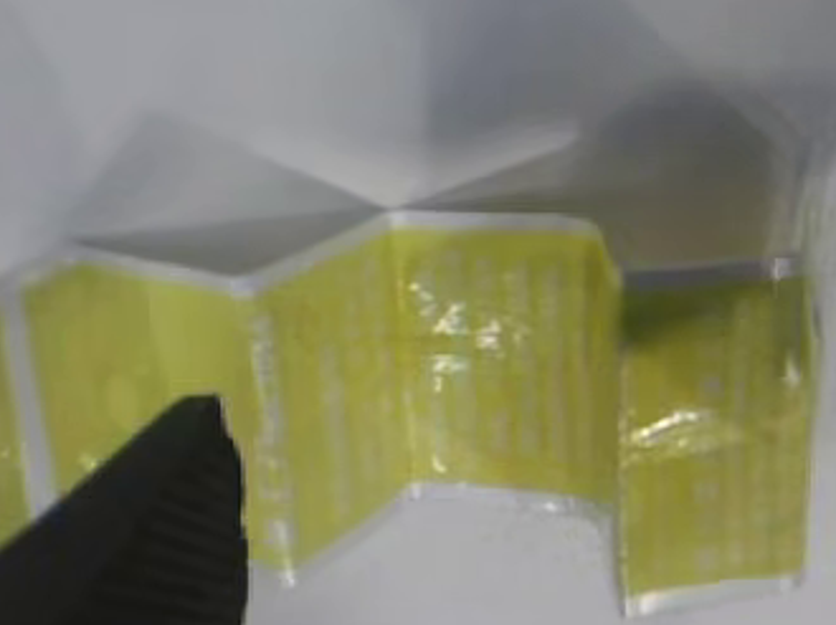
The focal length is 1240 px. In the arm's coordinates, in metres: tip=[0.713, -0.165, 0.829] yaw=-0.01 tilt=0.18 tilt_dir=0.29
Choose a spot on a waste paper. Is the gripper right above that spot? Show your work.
Waste paper: at (406, 358)
Going straight down, the gripper lands at: (507, 299)
Offset right in the picture ≈ -0.012 m
Offset up in the picture ≈ -0.009 m
Picture right, in the arm's axes = (cos(yaw), sin(yaw)) = (cos(-0.01), sin(-0.01)) = (1.000, -0.010)
Picture up, in the arm's axes = (-sin(yaw), cos(yaw)) = (0.010, 1.000)
Move = offset right × picture right + offset up × picture up = -0.012 × (1.000, -0.010) + (-0.009) × (0.010, 1.000) = (-0.012, -0.009) m
Target = tip + move = (0.713, -0.165) + (-0.012, -0.009) = (0.701, -0.174) m
Distance to move = √((-0.012)² + (-0.009)²) = 0.015 m
Lined up (within 0.02 m)? 0.015 < 0.02, so yes
